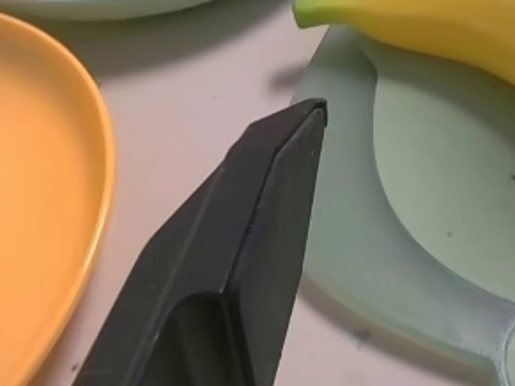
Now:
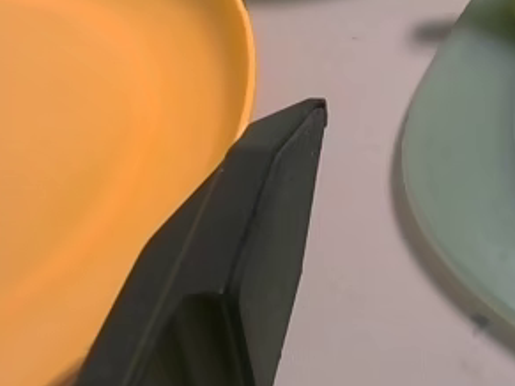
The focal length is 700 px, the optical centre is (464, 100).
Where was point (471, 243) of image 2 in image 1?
[344, 266]
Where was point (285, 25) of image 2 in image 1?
[144, 96]
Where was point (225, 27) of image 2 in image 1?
[80, 107]
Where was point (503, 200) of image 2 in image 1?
[369, 221]
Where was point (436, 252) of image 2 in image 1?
[312, 280]
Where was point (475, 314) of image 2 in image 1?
[355, 329]
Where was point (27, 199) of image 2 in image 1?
out of view
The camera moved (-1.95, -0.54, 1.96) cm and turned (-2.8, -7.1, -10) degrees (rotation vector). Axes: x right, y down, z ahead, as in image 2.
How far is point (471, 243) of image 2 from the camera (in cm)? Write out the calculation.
In image 1: (344, 266)
Lens distortion: small
Corrected for the turn = (344, 266) rotated by (2.8, 7.1, 10) degrees = (409, 213)
Shift in x = 409 - 471 = -62 px
Pixels from centre = 409 - 464 = -55 px
Depth = (focal length * move right - pixels from centre * move ahead) / shift = (700 * (-1.95) - (-55) * 1.96) / (-62) = (-1365 - (-107.8)) / (-62) = -1257.2 / (-62) = 20.3 cm
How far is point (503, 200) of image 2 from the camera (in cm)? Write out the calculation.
In image 1: (369, 221)
Lens distortion: small
Corrected for the turn = (369, 221) rotated by (2.8, 7.1, 10) degrees = (440, 175)
Shift in x = 440 - 503 = -63 px
Pixels from centre = 440 - 464 = -24 px
Depth = (focal length * move right - pixels from centre * move ahead) / shift = (700 * (-1.95) - (-24) * 1.96) / (-63) = (-1365 - (-47.04)) / (-63) = -1317.96 / (-63) = 20.9 cm
